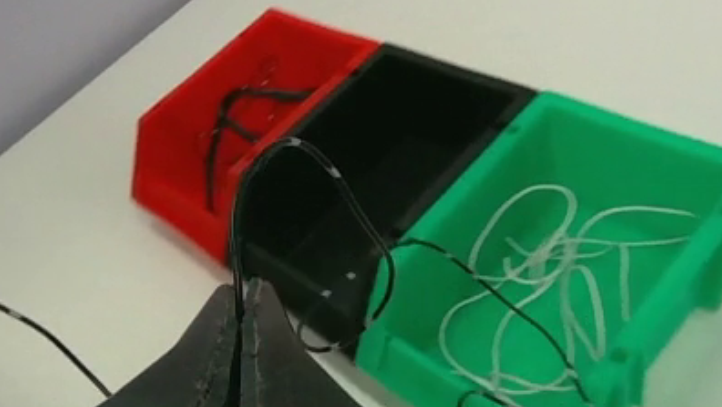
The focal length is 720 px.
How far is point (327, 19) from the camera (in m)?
0.672
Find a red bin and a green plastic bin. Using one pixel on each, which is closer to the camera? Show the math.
Red bin: at (254, 90), depth ≈ 56.3 cm
Green plastic bin: at (609, 159), depth ≈ 38.2 cm
Comparison: 38.2 < 56.3
Closer to the camera: green plastic bin
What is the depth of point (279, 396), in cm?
8.6
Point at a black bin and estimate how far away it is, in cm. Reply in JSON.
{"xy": [403, 126], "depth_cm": 51.2}
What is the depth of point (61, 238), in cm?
58.8
